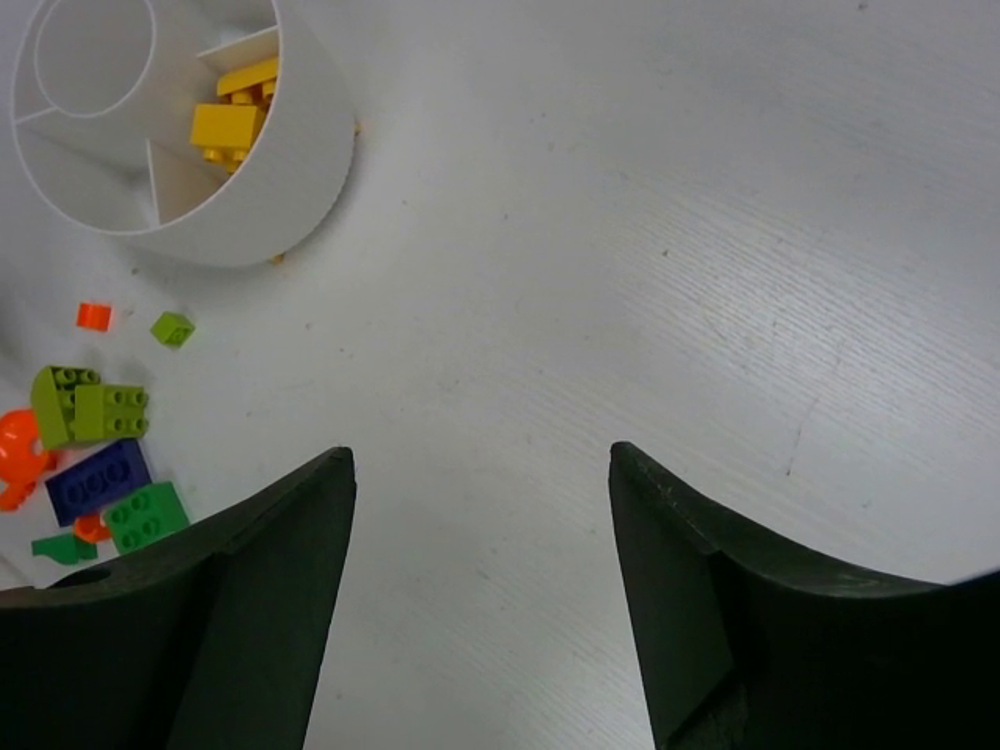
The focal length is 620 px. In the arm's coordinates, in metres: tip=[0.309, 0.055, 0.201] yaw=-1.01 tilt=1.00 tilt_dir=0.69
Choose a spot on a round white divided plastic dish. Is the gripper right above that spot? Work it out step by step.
Round white divided plastic dish: pixel (297, 172)
Where the gripper would land: (564, 454)
Error right in the picture: about -0.118 m
Error up in the picture: about 0.136 m
Picture right, in the arm's axes = (cos(yaw), sin(yaw)) = (cos(-1.01), sin(-1.01)) = (0.532, -0.847)
Picture up, in the arm's axes = (-sin(yaw), cos(yaw)) = (0.847, 0.532)
Move = error right * picture right + error up * picture up = -0.118 * (0.532, -0.847) + 0.136 * (0.847, 0.532) = (0.052, 0.172) m
Target = tip + move = (0.309, 0.055) + (0.052, 0.172) = (0.361, 0.227) m
Length of the move = sqrt(0.052^2 + 0.172^2) = 0.180 m
Lined up (within 0.02 m)? 0.180 >= 0.02, so no
